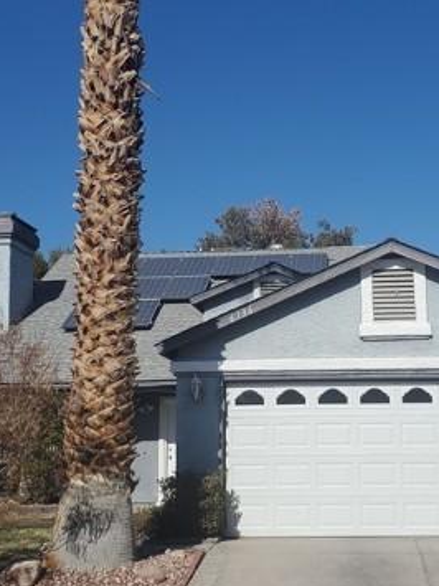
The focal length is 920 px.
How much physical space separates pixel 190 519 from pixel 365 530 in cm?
251

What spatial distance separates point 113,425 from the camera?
1112 cm

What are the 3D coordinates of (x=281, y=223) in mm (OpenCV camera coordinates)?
(3392, -3780, 49883)

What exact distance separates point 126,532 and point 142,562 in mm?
663

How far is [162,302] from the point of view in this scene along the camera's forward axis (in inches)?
832

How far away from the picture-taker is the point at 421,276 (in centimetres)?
1388

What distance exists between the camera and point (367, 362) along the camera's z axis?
44.8 ft

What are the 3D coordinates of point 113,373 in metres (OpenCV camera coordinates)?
(-1.25, 0.95, 11.16)

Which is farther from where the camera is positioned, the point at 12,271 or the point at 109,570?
the point at 12,271

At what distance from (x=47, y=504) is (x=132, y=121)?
29.3ft

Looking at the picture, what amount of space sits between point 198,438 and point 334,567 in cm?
318

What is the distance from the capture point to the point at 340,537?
522 inches

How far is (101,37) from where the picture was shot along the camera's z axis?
37.5 feet

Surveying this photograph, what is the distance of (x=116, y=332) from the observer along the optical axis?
1122 centimetres

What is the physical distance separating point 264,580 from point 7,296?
39.6 feet

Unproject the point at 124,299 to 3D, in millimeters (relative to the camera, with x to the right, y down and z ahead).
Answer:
(-1129, 74, 11268)

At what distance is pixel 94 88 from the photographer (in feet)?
37.5

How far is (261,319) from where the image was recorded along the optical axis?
14108mm

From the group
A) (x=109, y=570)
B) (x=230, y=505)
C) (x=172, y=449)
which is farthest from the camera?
(x=172, y=449)

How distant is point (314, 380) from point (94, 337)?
3.99m

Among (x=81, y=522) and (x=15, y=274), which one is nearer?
(x=81, y=522)

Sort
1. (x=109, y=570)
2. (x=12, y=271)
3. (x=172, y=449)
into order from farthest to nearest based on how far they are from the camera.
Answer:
(x=12, y=271), (x=172, y=449), (x=109, y=570)

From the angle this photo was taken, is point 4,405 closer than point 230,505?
Yes
